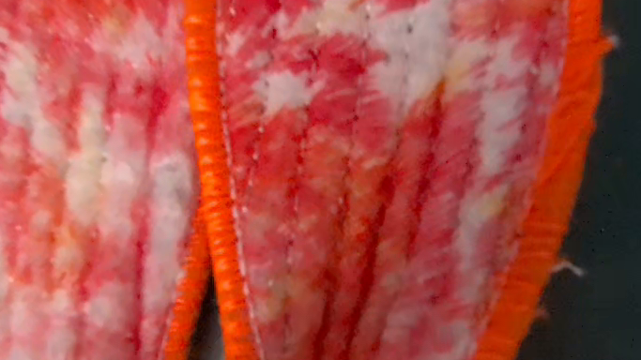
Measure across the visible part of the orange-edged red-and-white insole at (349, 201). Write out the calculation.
True size ≈ 5.9 cm
Opposite edges: (204, 201), (572, 201)
Size in the image = 572 - 204 = 368 px
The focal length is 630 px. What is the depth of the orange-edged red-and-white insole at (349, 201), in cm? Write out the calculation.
Depth = focal length × true size / size in the image = 630 × 5.9 / 368 = 10.1 cm
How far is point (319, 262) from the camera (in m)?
0.105
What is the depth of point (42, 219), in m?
0.124
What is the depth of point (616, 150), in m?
0.115
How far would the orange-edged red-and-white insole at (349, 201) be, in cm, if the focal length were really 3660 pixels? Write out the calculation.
Depth = focal length × true size / size in the image = 3660 × 5.9 / 368 = 58.7 cm
